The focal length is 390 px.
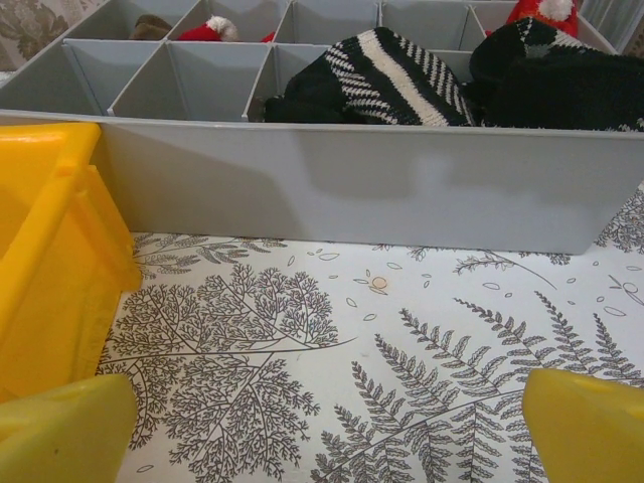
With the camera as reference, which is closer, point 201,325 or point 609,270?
point 201,325

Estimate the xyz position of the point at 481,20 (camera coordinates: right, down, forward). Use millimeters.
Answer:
(108, -152, 269)

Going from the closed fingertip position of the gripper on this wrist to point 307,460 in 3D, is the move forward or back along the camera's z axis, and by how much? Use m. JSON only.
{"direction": "forward", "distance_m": 0.059}

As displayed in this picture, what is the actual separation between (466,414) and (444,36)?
0.244m

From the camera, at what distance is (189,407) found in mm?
166

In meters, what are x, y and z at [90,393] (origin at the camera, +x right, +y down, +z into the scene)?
(-0.048, 0.031, 0.080)

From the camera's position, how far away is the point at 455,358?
7.07 inches

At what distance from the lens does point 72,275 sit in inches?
6.16

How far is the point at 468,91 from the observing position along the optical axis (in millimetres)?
188

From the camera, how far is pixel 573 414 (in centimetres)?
7.7

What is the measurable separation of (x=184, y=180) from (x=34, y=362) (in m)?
0.098

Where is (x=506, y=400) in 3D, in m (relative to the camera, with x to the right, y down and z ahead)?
(0.078, 0.068, 0.167)

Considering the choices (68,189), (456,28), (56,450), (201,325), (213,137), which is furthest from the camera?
(456,28)

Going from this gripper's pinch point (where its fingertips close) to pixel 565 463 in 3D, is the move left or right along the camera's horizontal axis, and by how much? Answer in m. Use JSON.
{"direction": "right", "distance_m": 0.048}

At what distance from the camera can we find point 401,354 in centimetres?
18.1

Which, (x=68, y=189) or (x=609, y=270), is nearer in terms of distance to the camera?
(x=68, y=189)

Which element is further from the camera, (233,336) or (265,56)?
(265,56)

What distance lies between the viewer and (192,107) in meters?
0.247

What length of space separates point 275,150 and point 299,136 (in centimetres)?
1.4

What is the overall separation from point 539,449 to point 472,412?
0.080 meters

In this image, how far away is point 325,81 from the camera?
0.628 feet

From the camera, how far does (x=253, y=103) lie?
180 millimetres

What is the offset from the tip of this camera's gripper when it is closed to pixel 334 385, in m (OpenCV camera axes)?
(0.003, 0.028, 0.078)

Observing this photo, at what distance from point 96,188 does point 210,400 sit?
0.102 meters

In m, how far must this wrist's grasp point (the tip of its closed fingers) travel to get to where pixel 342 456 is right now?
0.078

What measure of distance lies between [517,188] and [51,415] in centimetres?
18.8

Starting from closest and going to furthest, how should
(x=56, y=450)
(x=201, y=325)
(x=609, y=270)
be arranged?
(x=56, y=450)
(x=201, y=325)
(x=609, y=270)
